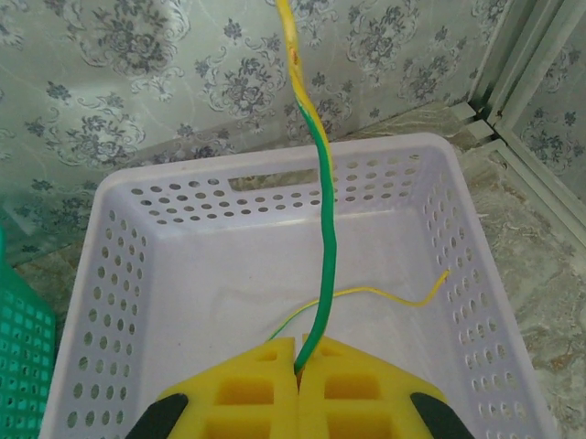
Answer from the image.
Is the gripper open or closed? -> Closed, gripping an object.
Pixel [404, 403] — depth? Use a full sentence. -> Looking through the camera, pixel [404, 403] is about 6.0 centimetres away.
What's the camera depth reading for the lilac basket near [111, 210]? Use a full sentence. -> The camera is separated from the lilac basket near [111, 210] by 25.9 centimetres.
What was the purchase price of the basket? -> The price of the basket cannot be determined from the photo.
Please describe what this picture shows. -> A yellow gripper holds a green and yellow wire above a pale lilac plastic basket with perforated sides, in front of a surface with a grey floral pattern.
